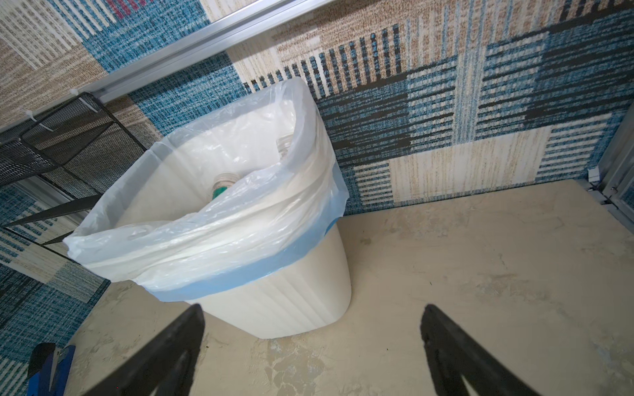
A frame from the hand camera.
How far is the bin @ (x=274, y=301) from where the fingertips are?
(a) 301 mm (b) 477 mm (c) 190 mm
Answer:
c
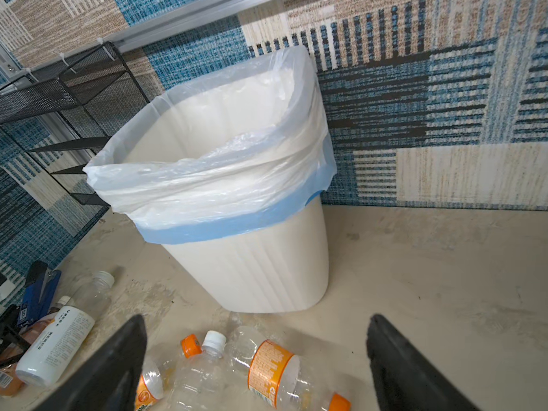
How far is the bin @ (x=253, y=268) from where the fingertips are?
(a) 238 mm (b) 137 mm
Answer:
a
